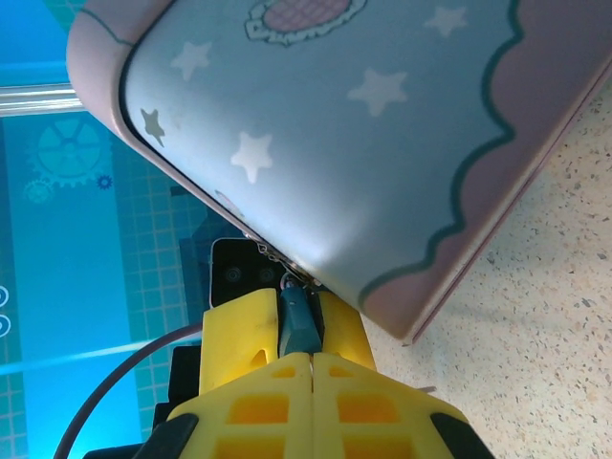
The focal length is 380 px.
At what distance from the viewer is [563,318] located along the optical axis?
199 mm

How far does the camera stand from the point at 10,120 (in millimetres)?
722

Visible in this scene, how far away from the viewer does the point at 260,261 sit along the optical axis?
0.21 m

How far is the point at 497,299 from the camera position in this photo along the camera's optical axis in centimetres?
25.2

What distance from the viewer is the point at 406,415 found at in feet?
0.21

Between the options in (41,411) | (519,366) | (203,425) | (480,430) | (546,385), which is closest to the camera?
(203,425)

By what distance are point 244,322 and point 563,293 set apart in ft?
0.58

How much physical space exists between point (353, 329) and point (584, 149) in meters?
0.15

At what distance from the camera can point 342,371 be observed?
0.265ft

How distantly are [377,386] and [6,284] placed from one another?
2.758ft

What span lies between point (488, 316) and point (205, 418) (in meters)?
0.25

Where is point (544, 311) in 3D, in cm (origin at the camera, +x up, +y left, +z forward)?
(-4.4, -13.5, 21.1)

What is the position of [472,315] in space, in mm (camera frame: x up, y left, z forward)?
(-62, -126, 285)

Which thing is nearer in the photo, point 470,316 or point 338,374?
point 338,374

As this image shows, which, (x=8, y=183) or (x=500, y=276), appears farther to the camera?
(x=8, y=183)

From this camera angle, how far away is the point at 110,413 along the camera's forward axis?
2.251 ft

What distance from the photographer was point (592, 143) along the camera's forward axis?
0.17 meters

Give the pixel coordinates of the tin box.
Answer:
(363,124)
